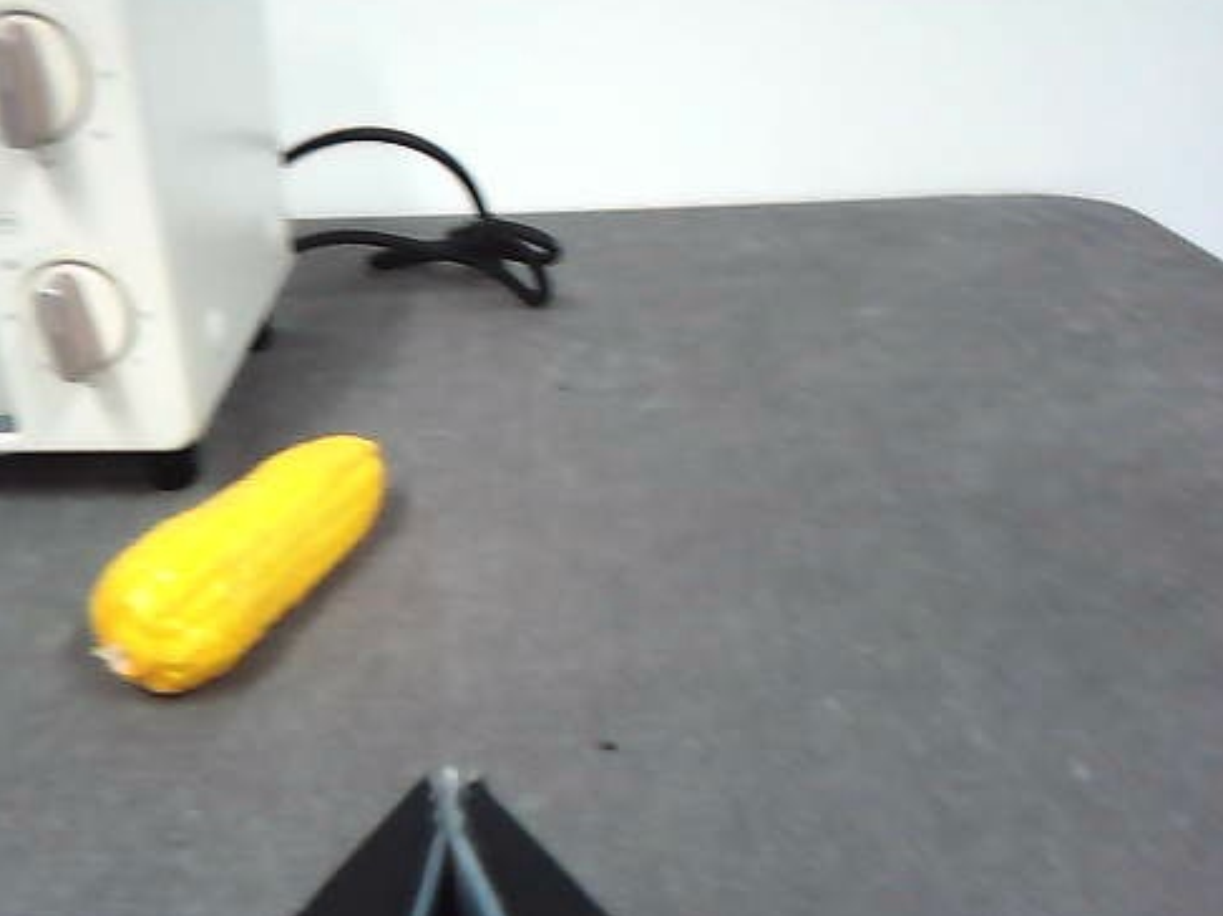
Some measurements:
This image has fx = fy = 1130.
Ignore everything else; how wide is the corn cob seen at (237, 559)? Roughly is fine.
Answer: 4 cm.
